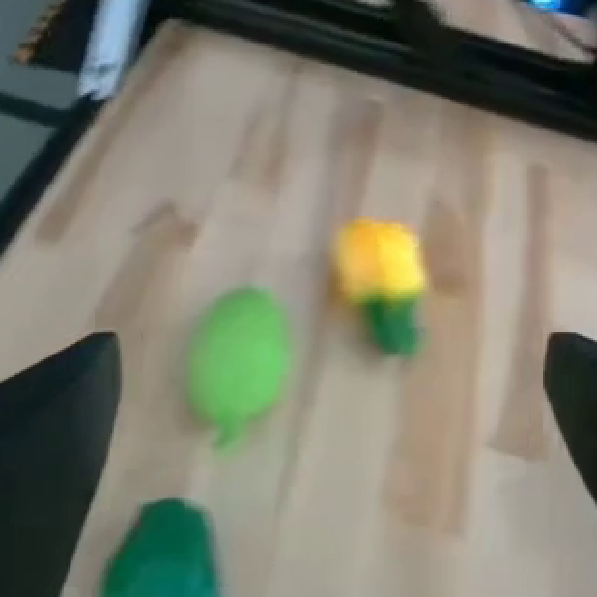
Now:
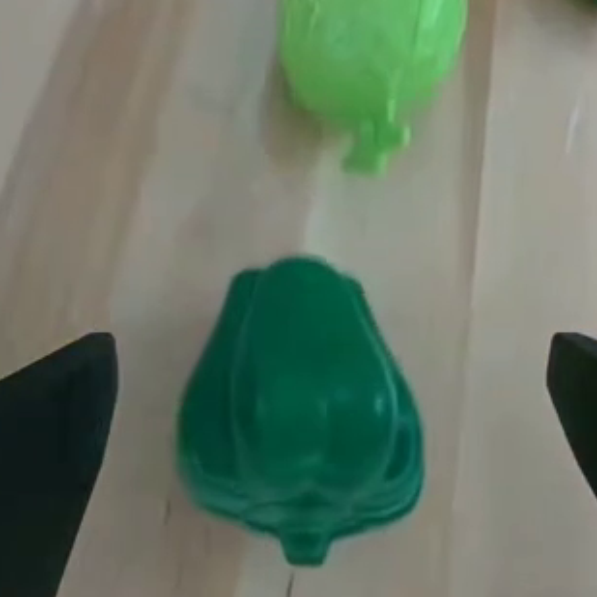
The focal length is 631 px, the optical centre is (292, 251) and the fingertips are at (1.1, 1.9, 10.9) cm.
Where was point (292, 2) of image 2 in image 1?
[194, 357]
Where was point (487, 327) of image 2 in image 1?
[287, 546]
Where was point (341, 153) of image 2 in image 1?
[212, 438]
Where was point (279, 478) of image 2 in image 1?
out of view
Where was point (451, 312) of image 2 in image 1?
[266, 533]
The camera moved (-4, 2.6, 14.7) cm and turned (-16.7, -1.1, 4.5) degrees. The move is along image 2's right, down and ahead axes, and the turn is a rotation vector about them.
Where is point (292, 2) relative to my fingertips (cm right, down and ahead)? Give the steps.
Match in image 1: (194, 357)
Lens distortion: small
Corrected for the turn = (194, 357) rotated by (16.7, 1.1, -4.5) degrees = (208, 179)
Parallax in y = 179 − 2 = 177 px
Pixels from centre = 179 − 251 = -72 px
Depth = (focal length × move down − pixels from centre × move ahead) ÷ parallax = (631 × 2.6 − (-72) × 14.7) ÷ 177 = (1640.6 − (-1058.4)) ÷ 177 = 2699 ÷ 177 = 15.2 cm
Right of the camera = (x − centre x) × depth ÷ focal length = (292 − 292) × 15.2 ÷ 631 = 0.0 cm
Down from the camera = (y − centre y) × depth ÷ focal length = (2 − 251) × 15.2 ÷ 631 = -6.0 cm
From the fingertips = (right, down, depth) − fingertips = (0.0, -6.0, 15.2) − (1.1, 1.9, 10.9) = (-1.1, -7.9, 4.3) cm
Between the fingers? no
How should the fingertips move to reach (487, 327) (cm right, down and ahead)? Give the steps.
Match in image 1: (287, 546)
Lens distortion: small
Corrected for the turn = (287, 546) rotated by (16.7, 1.1, -4.5) degrees = (313, 343)
Parallax in x = 313 − 487 = -174 px
Pixels from centre = 313 − 292 = 21 px
Depth = (focal length × move right − pixels from centre × move ahead) ÷ parallax = (631 × (-4) − 21 × 14.7) ÷ (-174) = (-2524 − 308.7) ÷ (-174) = -2832.7 ÷ (-174) = 16.3 cm
Right of the camera = (x − centre x) × depth ÷ focal length = (487 − 292) × 16.3 ÷ 631 = 5.0 cm
Down from the camera = (y − centre y) × depth ÷ focal length = (327 − 251) × 16.3 ÷ 631 = 2.0 cm
From the fingertips = (right, down, depth) − fingertips = (5.0, 2.0, 16.3) − (1.1, 1.9, 10.9) = (3.9, 0.1, 5.4) cm
Between the fingers? no
